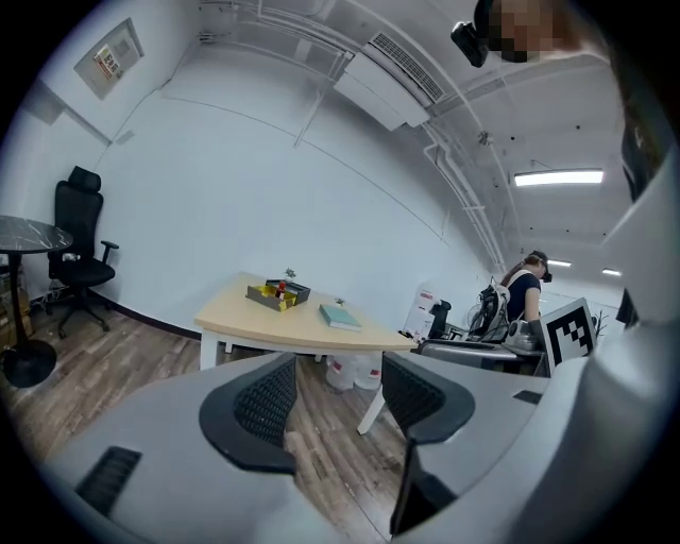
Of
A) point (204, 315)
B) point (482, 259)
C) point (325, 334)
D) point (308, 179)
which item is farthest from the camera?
point (482, 259)

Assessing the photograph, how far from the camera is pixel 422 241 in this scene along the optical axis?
232.7 cm

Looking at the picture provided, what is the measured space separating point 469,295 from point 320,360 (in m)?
4.20

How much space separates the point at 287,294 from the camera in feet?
2.77

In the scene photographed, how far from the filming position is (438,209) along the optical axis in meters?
2.46

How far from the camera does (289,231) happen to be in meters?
1.43

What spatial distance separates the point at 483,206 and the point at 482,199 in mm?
174

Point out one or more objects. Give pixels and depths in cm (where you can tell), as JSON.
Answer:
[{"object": "box", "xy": [278, 291], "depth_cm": 76.2}, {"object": "person", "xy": [528, 289]}]

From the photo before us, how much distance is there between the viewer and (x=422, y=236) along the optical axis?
7.580ft

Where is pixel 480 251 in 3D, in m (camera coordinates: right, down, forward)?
(4.002, -0.601, 3.726)

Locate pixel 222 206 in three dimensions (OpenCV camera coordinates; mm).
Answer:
(-1005, -558, 1127)

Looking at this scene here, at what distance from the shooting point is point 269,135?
3.874 feet

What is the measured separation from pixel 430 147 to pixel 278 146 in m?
1.76

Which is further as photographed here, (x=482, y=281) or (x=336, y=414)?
(x=482, y=281)

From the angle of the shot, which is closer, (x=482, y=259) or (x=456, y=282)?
(x=456, y=282)

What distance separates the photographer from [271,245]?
4.503 feet

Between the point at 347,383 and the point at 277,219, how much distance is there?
1.67 meters

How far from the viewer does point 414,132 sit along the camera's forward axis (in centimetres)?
185.2
